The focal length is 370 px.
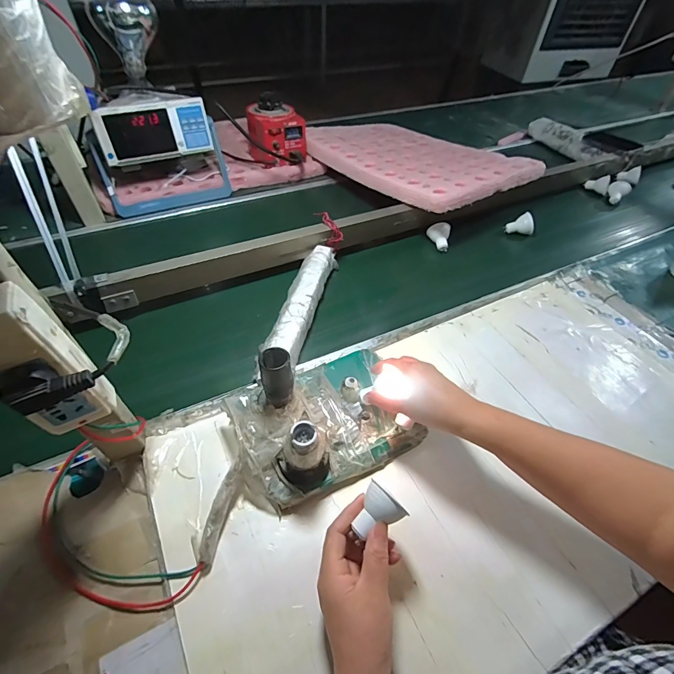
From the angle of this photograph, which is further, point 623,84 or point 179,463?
point 623,84

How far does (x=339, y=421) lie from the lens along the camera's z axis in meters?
0.468

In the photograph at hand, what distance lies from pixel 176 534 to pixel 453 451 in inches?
13.30

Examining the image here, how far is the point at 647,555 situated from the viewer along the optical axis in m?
0.307

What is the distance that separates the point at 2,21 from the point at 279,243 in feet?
1.693

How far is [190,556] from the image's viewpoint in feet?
1.268

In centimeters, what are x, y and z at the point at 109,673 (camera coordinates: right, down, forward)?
(-20.1, 29.7, 32.9)

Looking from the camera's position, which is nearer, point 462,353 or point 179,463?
point 179,463

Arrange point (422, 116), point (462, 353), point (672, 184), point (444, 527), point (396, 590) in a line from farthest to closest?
point (422, 116) > point (672, 184) > point (462, 353) > point (444, 527) > point (396, 590)

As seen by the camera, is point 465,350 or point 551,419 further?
point 465,350

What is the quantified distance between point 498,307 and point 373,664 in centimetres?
54.8

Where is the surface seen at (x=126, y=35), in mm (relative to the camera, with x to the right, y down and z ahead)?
(-408, -585, 723)

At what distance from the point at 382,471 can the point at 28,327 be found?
378 millimetres

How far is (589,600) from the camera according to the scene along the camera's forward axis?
378mm

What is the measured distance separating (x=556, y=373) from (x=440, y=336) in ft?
0.593

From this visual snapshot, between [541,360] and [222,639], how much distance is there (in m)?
0.551

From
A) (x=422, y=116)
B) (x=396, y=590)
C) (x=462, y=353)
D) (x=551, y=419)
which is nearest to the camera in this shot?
(x=396, y=590)

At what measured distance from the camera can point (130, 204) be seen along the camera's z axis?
2.669ft

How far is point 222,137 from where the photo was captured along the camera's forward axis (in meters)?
1.026

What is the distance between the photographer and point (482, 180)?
0.768 meters

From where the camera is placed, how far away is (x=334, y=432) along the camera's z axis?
45.6 centimetres

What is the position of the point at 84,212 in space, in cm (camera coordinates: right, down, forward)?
(-52.1, -25.7, 76.9)

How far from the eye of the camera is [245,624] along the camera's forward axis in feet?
1.163
